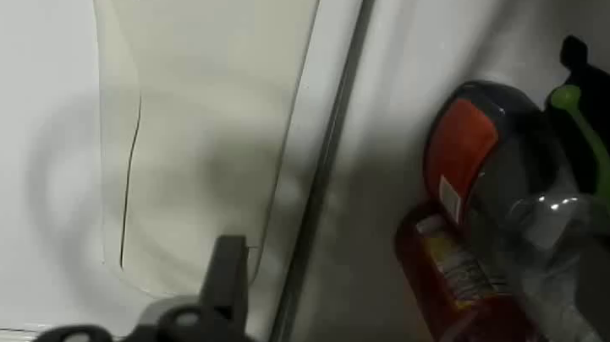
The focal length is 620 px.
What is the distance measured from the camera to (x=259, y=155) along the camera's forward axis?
440 mm

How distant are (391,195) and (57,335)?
1.277ft

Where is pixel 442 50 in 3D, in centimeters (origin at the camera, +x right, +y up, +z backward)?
(9.3, 8.2, -42.5)

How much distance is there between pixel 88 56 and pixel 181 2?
6.9 cm

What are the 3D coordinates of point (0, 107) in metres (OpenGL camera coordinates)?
(-0.196, 0.041, -0.398)

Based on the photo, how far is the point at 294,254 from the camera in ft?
1.631

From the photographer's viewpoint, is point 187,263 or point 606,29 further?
point 187,263

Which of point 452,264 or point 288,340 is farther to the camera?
point 288,340

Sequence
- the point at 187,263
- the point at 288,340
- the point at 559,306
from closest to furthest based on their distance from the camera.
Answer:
1. the point at 559,306
2. the point at 187,263
3. the point at 288,340

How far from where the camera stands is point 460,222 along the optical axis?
407 mm

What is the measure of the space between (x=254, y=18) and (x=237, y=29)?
1.3 cm

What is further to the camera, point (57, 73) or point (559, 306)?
point (57, 73)

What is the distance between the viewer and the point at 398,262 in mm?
513

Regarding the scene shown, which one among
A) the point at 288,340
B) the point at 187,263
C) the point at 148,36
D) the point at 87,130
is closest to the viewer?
the point at 148,36

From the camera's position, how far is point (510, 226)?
37.1 cm

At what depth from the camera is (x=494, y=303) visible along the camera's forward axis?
399 mm

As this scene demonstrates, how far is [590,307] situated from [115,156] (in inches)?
13.36

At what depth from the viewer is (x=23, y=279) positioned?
47.2cm

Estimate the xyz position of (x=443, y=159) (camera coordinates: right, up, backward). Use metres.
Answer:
(0.096, 0.008, -0.430)

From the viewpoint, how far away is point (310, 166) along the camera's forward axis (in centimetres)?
45.4

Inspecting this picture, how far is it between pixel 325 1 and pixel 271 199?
5.94 inches

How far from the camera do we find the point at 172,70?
0.397 meters

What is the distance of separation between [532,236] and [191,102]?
0.228 m
